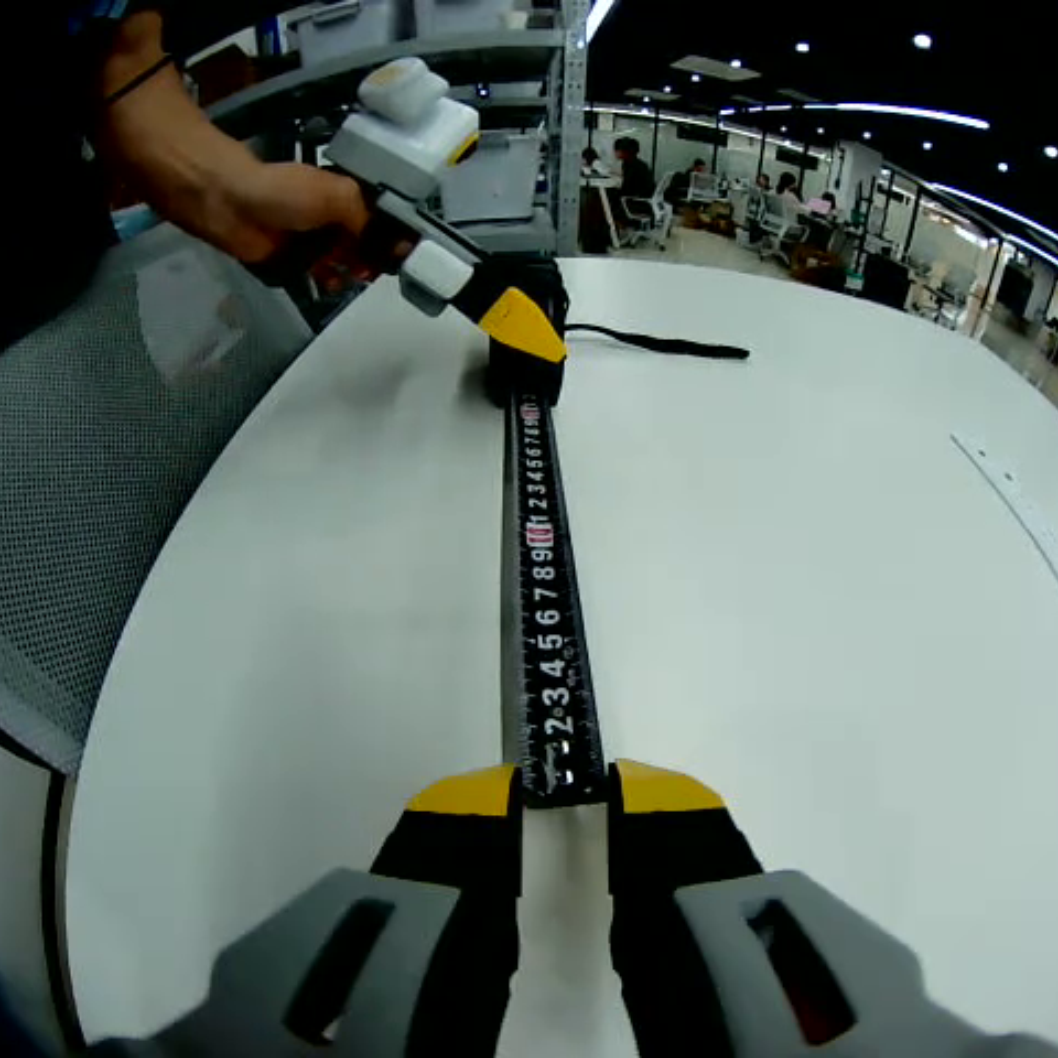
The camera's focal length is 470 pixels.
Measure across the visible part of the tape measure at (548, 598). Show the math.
True span ≈ 2.5 cm
Opposite edges: (506, 605), (577, 594)
Span in pixels = √((577 - 506)² + (605 - 594)²) = 72 px
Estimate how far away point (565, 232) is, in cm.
90.7
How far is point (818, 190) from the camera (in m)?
3.834
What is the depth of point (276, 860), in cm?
10.1
